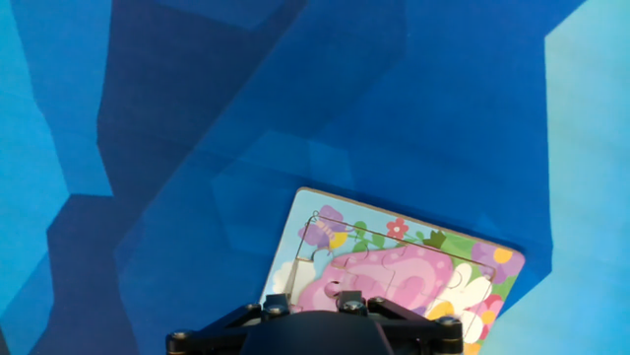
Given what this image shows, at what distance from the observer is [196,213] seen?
26.5cm

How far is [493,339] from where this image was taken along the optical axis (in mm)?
302

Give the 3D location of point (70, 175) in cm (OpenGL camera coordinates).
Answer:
(-14.2, 0.5, -25.5)

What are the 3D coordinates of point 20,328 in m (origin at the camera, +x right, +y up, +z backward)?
(-0.193, -0.093, -0.286)

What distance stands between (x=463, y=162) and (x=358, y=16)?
10.2cm

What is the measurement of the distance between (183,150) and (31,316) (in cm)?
15.1

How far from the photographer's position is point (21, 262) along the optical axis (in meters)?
0.271

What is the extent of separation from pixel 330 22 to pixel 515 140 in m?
0.125

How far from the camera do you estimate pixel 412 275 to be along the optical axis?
27.9cm

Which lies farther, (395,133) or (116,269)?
(116,269)

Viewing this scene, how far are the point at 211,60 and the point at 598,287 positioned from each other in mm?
281

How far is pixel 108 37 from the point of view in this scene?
0.761ft

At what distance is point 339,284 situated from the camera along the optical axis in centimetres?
28.0

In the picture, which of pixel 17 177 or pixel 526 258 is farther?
pixel 526 258

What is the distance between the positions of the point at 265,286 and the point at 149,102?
13.0 cm

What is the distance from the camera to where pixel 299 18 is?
0.232m

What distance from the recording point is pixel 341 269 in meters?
0.277

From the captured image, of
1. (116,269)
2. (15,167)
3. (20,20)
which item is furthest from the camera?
(116,269)

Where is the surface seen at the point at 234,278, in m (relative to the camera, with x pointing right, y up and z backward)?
(-0.053, -0.059, -0.280)

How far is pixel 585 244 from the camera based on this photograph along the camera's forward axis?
0.281 m

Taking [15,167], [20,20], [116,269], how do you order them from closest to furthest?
[20,20] → [15,167] → [116,269]

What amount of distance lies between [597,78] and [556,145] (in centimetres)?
4.1

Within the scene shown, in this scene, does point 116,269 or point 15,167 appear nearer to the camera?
point 15,167
